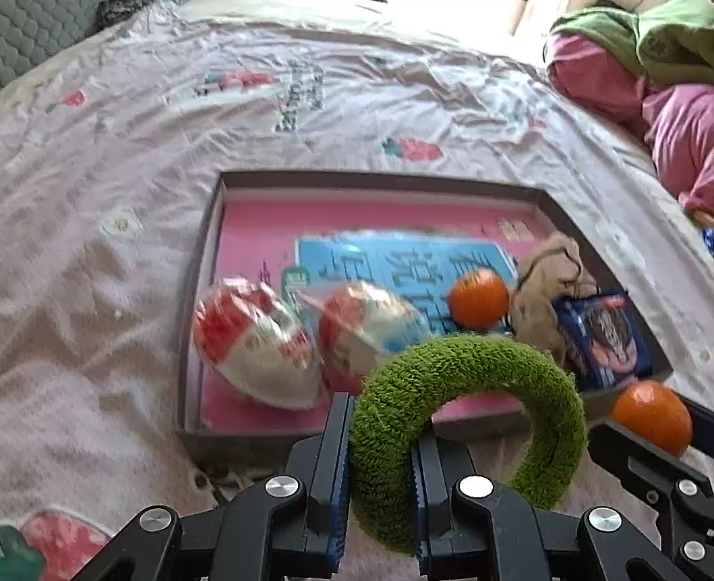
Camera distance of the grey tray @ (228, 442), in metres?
It's 0.168 metres away.
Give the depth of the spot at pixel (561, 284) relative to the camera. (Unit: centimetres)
Estimated at 24.1 centimetres.
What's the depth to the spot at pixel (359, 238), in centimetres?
About 32.4 centimetres.
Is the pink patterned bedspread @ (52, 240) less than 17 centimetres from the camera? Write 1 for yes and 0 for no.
0
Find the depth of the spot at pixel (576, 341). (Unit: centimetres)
About 22.3 centimetres from the camera.
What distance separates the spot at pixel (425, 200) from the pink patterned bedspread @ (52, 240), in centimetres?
~32.0 centimetres
